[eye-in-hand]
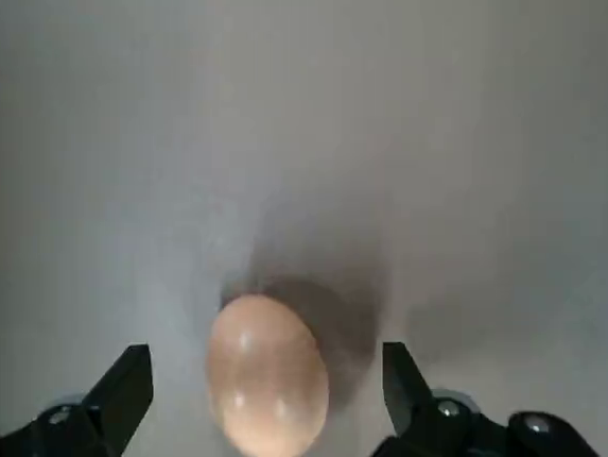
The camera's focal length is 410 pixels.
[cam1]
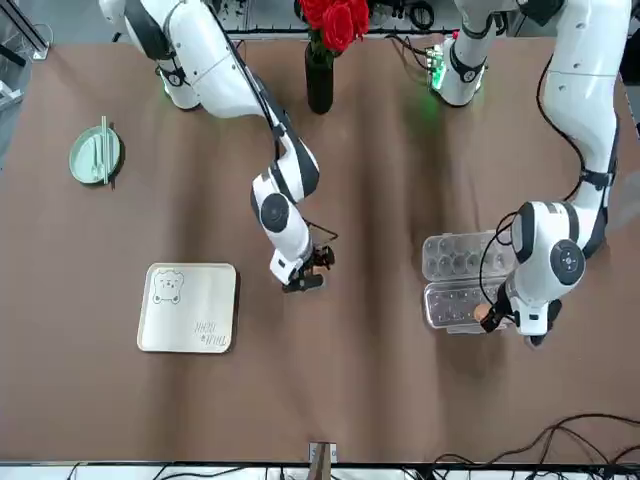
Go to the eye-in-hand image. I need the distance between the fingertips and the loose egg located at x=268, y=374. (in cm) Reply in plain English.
It's 2.1 centimeters.
